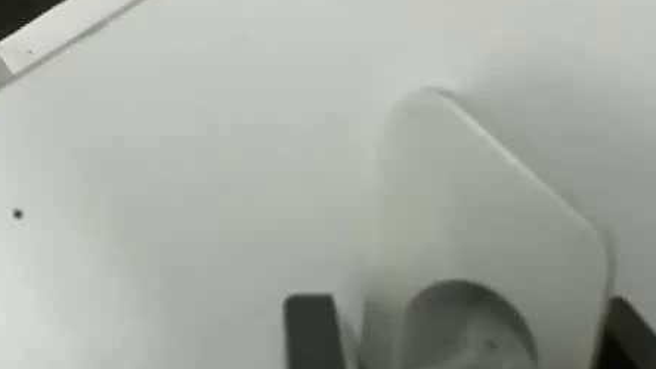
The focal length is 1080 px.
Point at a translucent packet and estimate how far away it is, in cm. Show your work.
Pixel: (503, 199)
Edge pixels: (359, 329), (593, 363)
Apparent size = sqrt((593 - 359)**2 + (363 - 329)**2) = 236 px
Physical size ~ 3.5 cm
Distance = focal length * physical size / apparent size = 1080 * 3.5 / 236 = 16.0 cm
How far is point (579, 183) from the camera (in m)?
0.159
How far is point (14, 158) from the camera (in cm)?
16.5
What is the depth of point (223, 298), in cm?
17.2
